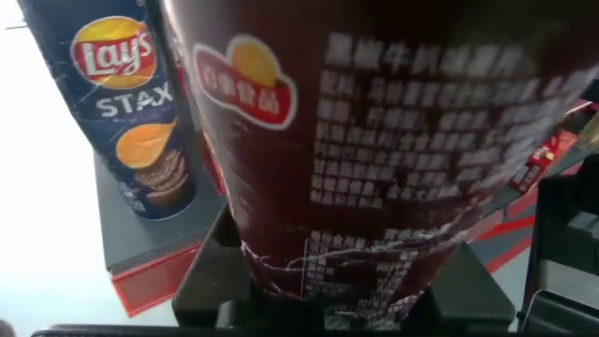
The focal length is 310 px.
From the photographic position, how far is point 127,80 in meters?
0.189

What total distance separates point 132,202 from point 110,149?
0.211 ft

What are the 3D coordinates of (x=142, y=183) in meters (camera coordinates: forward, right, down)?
(0.247, -0.127, 0.008)

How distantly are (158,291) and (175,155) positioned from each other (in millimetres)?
120

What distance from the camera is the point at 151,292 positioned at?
26.2 centimetres

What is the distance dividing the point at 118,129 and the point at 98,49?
56mm

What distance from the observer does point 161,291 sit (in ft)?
0.871

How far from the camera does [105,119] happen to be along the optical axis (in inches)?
7.88

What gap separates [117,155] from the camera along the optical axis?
223 mm

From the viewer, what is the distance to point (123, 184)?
24.9cm

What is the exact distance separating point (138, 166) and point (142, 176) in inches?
0.44

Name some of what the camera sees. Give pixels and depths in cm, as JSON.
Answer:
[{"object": "blue can", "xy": [131, 103], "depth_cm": 19.9}]

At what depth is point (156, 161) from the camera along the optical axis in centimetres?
23.9

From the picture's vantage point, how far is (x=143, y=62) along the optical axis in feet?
0.618

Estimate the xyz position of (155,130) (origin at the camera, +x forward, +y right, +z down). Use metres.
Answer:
(0.223, -0.104, -0.031)
